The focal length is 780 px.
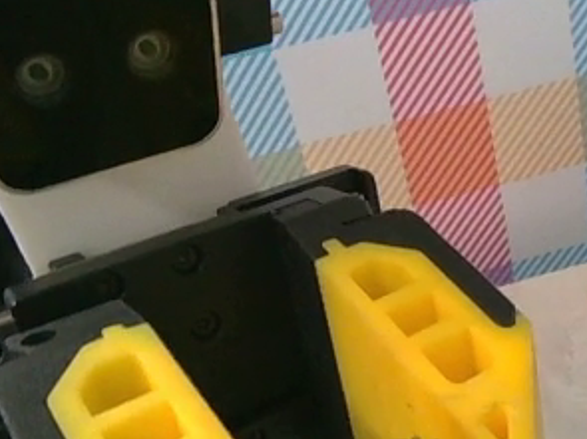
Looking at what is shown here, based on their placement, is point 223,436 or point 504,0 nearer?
point 223,436

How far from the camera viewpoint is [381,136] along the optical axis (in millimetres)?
716

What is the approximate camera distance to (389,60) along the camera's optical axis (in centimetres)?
68.9

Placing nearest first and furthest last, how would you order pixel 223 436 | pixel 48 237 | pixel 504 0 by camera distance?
pixel 223 436 → pixel 48 237 → pixel 504 0

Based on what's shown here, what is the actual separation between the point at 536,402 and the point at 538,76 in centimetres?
63.1

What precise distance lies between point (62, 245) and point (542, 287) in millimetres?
599

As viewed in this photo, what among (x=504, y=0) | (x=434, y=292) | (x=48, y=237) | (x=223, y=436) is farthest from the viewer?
(x=504, y=0)

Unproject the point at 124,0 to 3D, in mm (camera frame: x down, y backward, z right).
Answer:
(-36, -137, -27)

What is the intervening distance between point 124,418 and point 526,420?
60 millimetres

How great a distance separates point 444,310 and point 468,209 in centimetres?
62.9

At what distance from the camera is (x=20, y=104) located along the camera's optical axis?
142mm

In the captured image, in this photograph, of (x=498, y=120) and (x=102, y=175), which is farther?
(x=498, y=120)

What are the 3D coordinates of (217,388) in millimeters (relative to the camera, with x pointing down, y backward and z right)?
(36, -168, -16)

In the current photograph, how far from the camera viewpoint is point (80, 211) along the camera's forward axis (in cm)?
16.2

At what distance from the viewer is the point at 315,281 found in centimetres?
15.4

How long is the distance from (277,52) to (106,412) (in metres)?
0.588

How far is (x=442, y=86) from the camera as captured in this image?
27.57 inches

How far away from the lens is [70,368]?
129 millimetres

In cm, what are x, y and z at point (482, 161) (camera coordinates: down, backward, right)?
(-5.5, -73.0, 18.0)

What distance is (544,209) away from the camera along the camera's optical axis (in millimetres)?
755

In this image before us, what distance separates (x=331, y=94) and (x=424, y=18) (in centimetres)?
10.4

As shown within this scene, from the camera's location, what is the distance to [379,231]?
15.7cm

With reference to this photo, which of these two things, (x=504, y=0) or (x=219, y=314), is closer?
(x=219, y=314)
